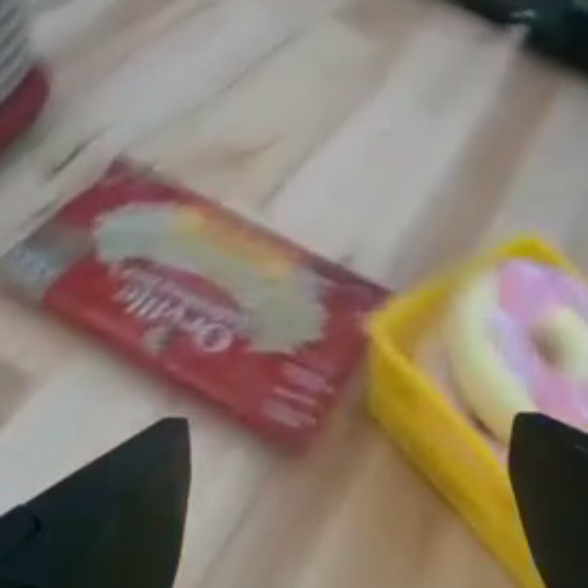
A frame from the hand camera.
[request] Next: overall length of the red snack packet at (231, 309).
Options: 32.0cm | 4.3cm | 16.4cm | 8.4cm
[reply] 16.4cm
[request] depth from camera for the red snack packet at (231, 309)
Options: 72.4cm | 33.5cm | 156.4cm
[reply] 33.5cm
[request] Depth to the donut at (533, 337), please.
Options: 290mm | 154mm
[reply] 290mm
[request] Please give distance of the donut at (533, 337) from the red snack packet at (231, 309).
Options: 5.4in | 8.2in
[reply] 5.4in
